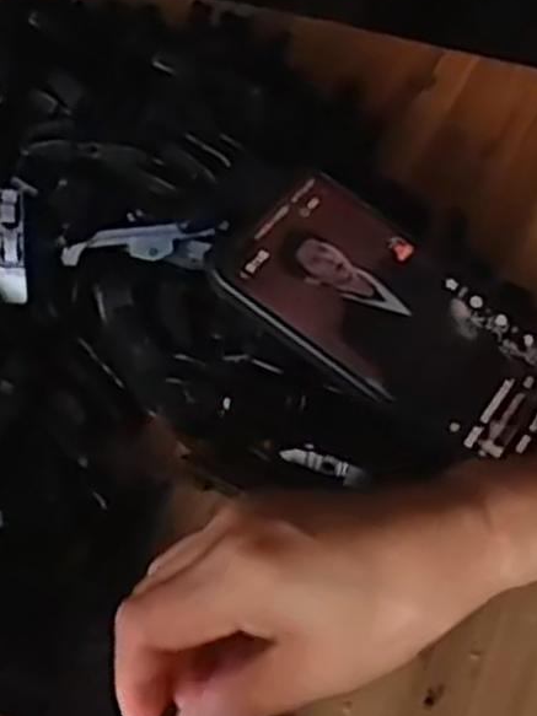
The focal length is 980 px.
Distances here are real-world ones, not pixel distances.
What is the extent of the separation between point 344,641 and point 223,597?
39 millimetres

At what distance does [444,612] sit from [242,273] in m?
0.169

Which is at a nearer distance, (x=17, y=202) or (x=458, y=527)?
(x=458, y=527)

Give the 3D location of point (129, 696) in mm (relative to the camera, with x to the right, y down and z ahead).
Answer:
(-43, 106, 307)

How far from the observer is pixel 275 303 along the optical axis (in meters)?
0.401

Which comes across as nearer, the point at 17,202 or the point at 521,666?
the point at 521,666

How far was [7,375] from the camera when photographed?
418 mm

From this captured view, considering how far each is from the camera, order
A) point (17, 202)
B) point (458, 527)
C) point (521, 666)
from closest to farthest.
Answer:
1. point (458, 527)
2. point (521, 666)
3. point (17, 202)

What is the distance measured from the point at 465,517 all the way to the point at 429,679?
0.085 metres

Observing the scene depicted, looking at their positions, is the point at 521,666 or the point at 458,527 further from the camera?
the point at 521,666

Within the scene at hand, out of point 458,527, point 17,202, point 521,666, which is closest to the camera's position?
point 458,527

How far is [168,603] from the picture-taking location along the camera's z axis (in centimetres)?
29.2

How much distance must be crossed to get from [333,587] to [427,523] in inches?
1.42

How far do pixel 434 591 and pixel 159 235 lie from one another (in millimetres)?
230

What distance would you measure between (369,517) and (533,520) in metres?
0.052

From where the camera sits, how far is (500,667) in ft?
1.146

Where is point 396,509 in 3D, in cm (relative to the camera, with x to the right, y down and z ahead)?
(4.0, 4.8, 30.4)

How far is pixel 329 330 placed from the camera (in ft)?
1.309

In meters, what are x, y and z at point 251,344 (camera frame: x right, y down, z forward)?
(-0.007, -0.005, 0.413)

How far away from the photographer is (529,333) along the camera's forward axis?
420 mm

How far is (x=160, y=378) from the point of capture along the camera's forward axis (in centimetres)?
42.1

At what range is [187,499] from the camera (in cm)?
40.2

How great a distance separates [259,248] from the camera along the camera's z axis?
410mm
